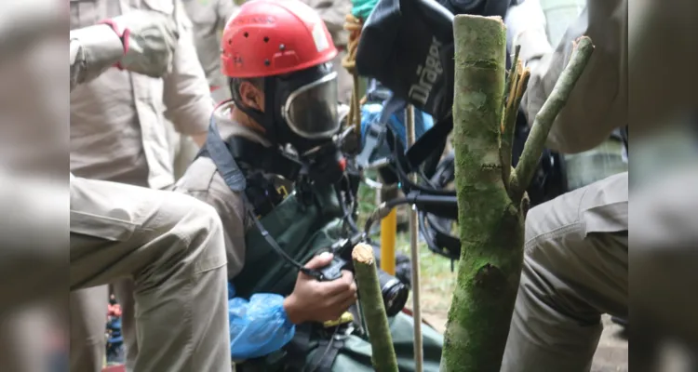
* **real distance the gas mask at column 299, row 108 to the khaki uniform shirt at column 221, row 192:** 0.33 meters.
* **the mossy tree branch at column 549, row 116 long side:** 0.25 meters.
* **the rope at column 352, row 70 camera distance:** 2.20 meters.
